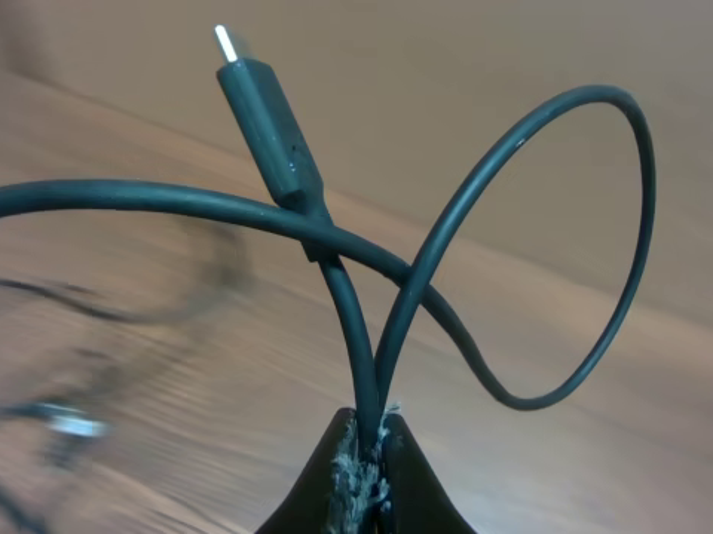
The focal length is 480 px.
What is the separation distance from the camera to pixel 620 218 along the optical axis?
47.9 cm

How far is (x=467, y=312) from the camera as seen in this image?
508 mm

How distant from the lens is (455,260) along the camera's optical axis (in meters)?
0.556

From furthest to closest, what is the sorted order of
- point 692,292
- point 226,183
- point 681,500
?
point 226,183
point 692,292
point 681,500

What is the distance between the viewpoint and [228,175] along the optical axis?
0.609 metres

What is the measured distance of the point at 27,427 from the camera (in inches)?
15.23

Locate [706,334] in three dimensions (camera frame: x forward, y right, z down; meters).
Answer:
(0.524, 0.397, 0.077)

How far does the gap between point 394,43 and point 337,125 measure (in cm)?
11.6

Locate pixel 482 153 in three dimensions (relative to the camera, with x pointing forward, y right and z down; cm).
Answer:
(49.2, 13.0, -11.7)

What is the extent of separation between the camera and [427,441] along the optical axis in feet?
1.352

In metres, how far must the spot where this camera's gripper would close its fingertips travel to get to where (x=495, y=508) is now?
0.344

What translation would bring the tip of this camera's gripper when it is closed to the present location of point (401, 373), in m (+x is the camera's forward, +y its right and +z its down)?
(0.358, 0.039, 0.066)

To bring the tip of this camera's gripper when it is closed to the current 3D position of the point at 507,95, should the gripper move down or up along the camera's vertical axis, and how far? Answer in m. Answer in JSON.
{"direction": "up", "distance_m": 0.194}

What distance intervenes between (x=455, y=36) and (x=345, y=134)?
0.166m

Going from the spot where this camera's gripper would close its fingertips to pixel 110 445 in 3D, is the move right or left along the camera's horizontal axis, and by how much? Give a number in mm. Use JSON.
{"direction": "left", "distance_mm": 196}

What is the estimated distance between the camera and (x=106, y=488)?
0.364m

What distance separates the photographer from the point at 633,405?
17.91 inches

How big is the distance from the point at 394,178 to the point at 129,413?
0.354m

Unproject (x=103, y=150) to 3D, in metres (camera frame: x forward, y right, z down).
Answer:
(0.618, -0.317, -0.146)

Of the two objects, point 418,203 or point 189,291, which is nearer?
point 189,291

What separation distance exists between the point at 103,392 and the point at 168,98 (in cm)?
38.3

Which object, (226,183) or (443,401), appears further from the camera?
(226,183)

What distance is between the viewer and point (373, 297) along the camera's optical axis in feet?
1.668

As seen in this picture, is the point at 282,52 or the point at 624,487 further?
the point at 282,52

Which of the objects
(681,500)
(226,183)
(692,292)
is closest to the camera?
(681,500)

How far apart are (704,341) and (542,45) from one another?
376 millimetres

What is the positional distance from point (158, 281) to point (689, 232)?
1.742ft
